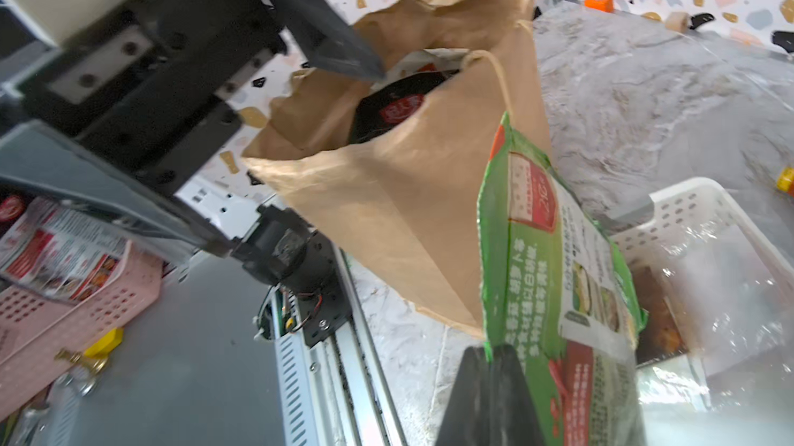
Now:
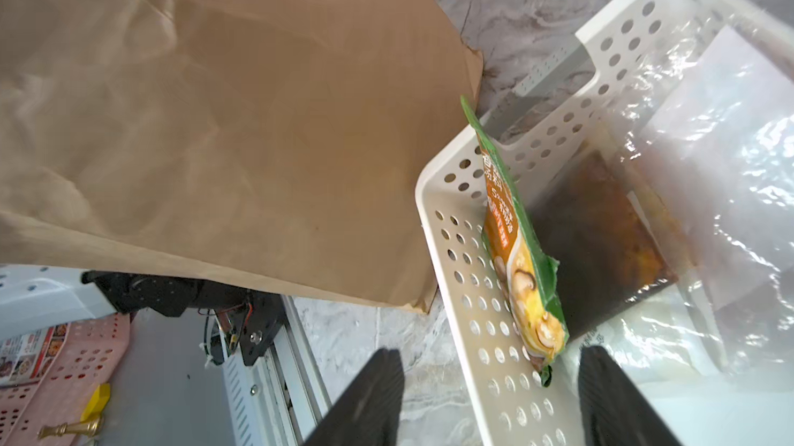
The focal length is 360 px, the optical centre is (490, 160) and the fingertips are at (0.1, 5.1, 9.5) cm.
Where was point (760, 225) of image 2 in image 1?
[737, 333]
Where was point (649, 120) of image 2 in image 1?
[682, 258]
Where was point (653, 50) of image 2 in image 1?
[688, 218]
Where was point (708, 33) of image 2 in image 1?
[724, 224]
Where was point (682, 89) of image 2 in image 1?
[705, 248]
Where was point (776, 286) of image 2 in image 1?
[740, 367]
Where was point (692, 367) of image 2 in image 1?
[691, 404]
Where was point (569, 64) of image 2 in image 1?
[642, 210]
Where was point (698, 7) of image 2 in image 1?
[721, 208]
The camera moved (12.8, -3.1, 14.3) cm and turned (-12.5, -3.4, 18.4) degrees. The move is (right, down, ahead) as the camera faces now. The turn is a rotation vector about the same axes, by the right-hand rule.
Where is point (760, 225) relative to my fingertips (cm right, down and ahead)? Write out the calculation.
Match in image 1: (737, 333)
Lens distortion: small, but non-square pixels can throw off triangulation
Depth by eye ~ 15.3 cm
Right of the camera ~ 11.5 cm
Down from the camera ~ 2.6 cm
From the fingertips = (right, down, depth) - fingertips = (11.5, 2.6, 15.3) - (0.1, 5.1, 9.5) = (11.4, -2.5, 5.8) cm
Is that point where the fingertips would close? no
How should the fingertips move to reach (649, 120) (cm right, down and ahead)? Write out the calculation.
Match in image 1: (682, 258)
Lens distortion: small
Without the rotation = (682, 258) rotated by (12.5, 3.4, -18.4) degrees = (716, 111)
Disparity in x = 716 - 649 = 67 px
Pixels from centre = 716 - 490 = 226 px
Depth = (focal length * move right - pixels from centre * move ahead) / disparity = (360 * 12.8 - 226 * 14.3) / 67 = (4608 - 3231.8) / 67 = 1376.2 / 67 = 20.5 cm
Right of the camera ~ 9.1 cm
Down from the camera ~ -2.1 cm
From the fingertips = (right, down, depth) - fingertips = (9.1, -2.1, 20.5) - (0.1, 5.1, 9.5) = (9.0, -7.2, 11.0) cm
Is that point where the fingertips would close? no
